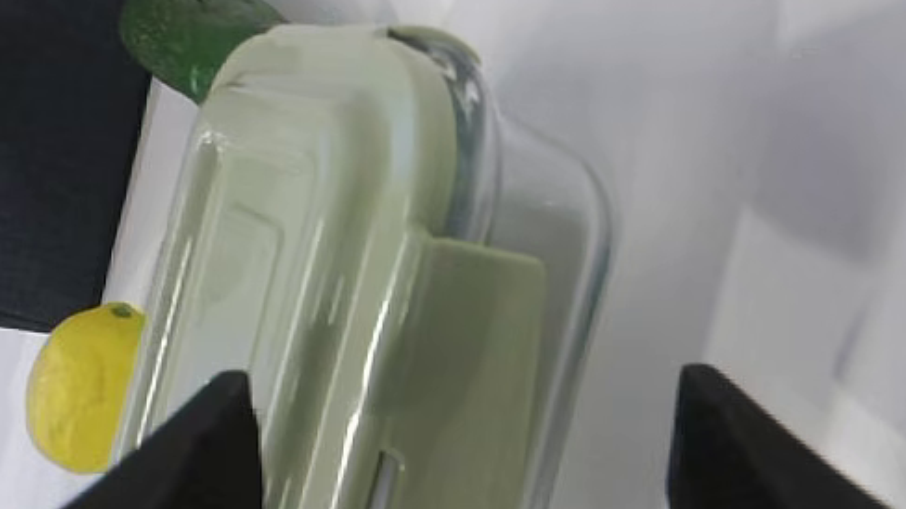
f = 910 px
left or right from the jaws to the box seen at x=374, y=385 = Left.
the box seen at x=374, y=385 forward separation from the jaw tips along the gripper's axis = 0.7 in.
